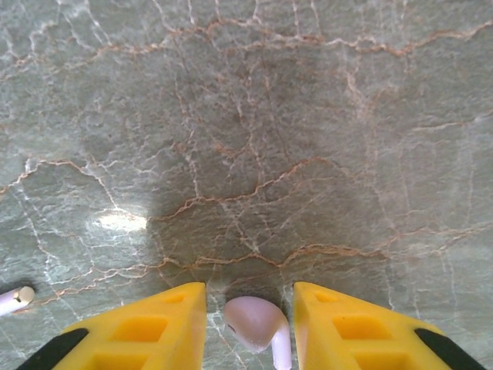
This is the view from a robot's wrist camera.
(1) Tell me whether the thin pale stem is left or right of the end effector. Reply in plain English.
Solution: Should be left.
(2) Is the gap between the fingertips and the small curved lilac plastic earbud smaller than 0.02 meters? Return a boolean.
Solution: True
(3) Depth estimate for the thin pale stem, please. Round it. Reply in plain English.
Solution: The depth is 0.09 meters.
